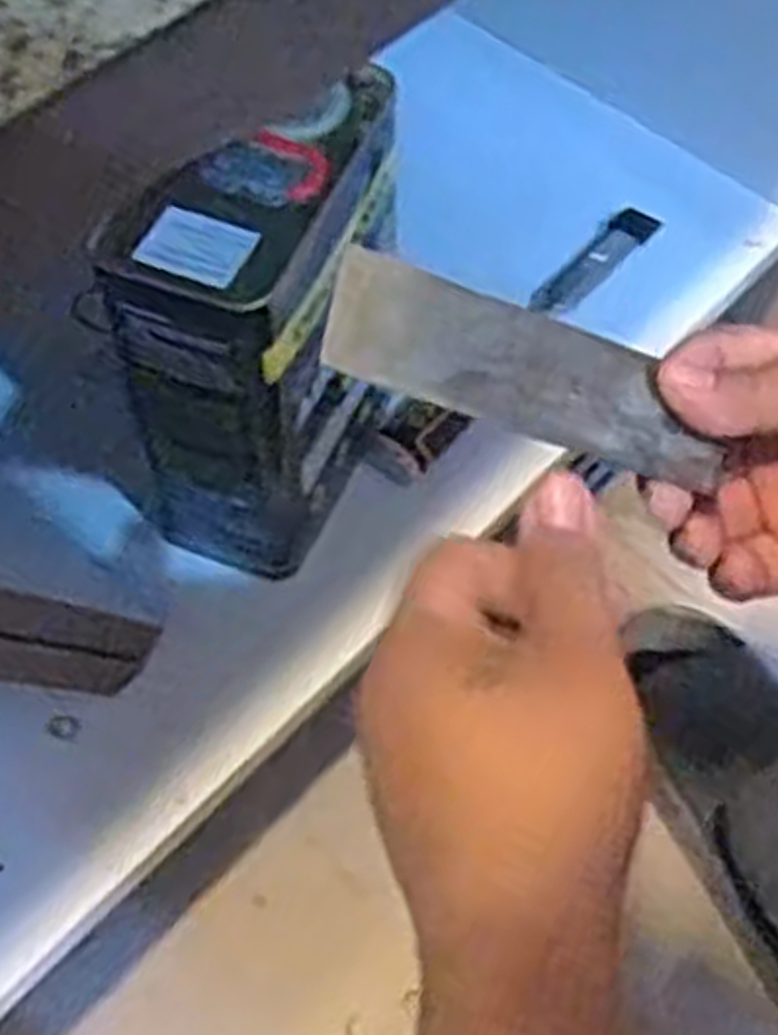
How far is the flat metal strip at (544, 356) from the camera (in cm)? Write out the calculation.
Edges: (325, 316), (726, 454)
Real size ≈ 13.1 cm
Size in the image = √((726 - 325)² + (454 - 316)²) = 424 px
Focal length ≈ 1340 px
Distance = focal length · real size / size in the image = 1340 · 13.1 / 424 = 41.4 cm
